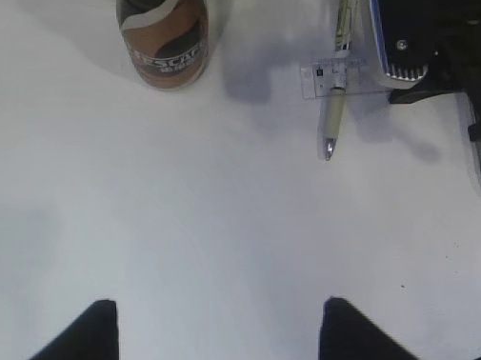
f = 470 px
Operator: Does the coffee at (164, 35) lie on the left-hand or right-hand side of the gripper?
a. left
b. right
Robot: a
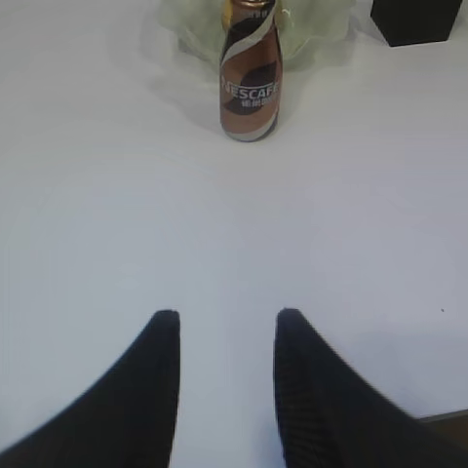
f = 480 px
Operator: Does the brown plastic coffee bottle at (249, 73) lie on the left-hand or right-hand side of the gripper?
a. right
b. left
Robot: a
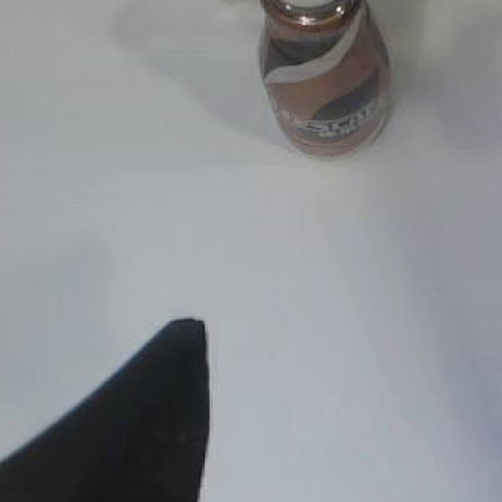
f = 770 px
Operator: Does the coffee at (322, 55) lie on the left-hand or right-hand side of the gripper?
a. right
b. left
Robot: b
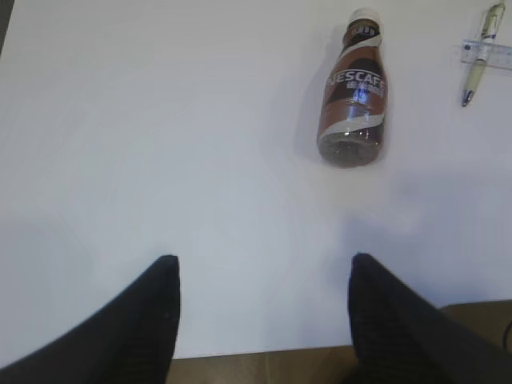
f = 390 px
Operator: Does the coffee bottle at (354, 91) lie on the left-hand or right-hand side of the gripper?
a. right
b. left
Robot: a
